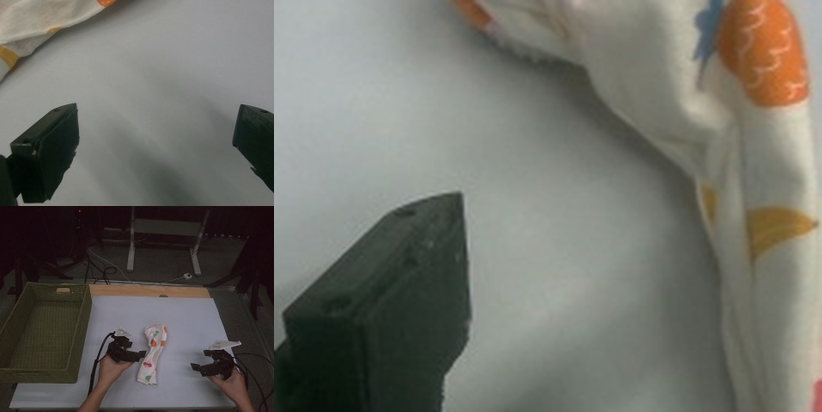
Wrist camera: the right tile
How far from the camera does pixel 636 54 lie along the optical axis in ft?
0.488

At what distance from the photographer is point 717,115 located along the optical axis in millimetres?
145

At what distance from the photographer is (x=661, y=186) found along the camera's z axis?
182 millimetres

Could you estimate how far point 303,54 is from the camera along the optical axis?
175 mm

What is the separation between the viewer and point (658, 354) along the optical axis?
15.6cm

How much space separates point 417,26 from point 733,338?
129 mm

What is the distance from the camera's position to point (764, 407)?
0.137m

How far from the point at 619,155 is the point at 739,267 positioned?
0.186 feet

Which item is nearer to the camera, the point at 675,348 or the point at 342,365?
the point at 342,365

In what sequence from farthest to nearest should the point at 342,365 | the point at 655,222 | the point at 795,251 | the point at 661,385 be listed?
the point at 655,222 → the point at 661,385 → the point at 795,251 → the point at 342,365

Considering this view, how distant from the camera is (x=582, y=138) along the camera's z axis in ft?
0.602

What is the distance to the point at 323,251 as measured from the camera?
0.151m

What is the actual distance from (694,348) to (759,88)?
7.0 cm

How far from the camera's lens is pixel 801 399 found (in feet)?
0.417

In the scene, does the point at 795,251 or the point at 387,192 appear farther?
the point at 387,192

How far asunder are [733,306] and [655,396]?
1.19 inches

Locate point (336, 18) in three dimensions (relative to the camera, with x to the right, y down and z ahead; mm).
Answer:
(-60, -54, 184)

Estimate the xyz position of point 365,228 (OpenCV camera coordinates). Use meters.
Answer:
(-0.044, 0.006, 0.155)

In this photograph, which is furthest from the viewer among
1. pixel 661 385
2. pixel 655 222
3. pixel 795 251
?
pixel 655 222

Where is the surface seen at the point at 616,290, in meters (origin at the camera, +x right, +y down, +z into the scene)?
(0.019, 0.023, 0.163)

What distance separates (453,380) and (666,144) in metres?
0.079

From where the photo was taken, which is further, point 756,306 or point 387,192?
point 387,192

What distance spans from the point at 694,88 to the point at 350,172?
0.089 metres
